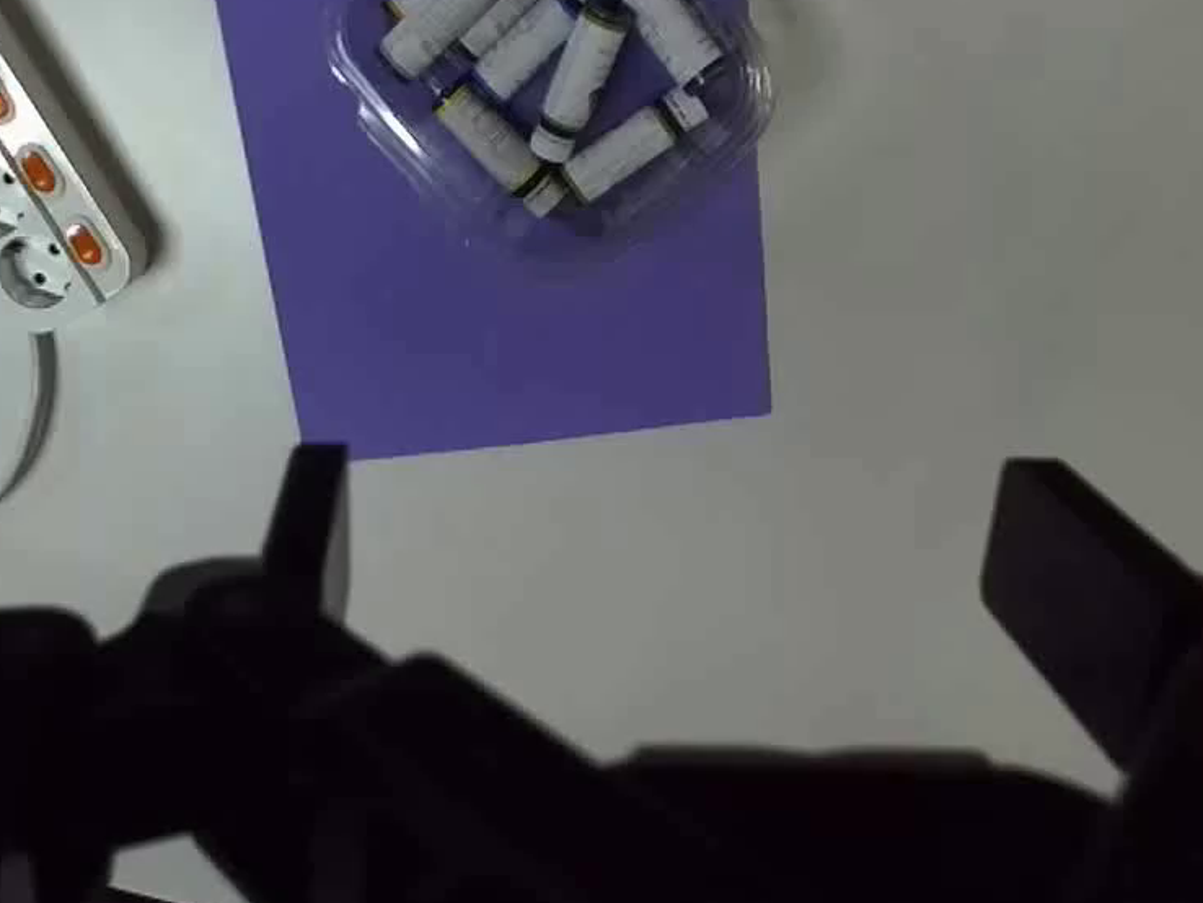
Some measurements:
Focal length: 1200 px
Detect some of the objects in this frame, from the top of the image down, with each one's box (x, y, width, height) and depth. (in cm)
small labeled vial: [435, 83, 127, 132], 58.8 cm
small labeled vial: [561, 88, 148, 116], 57.3 cm

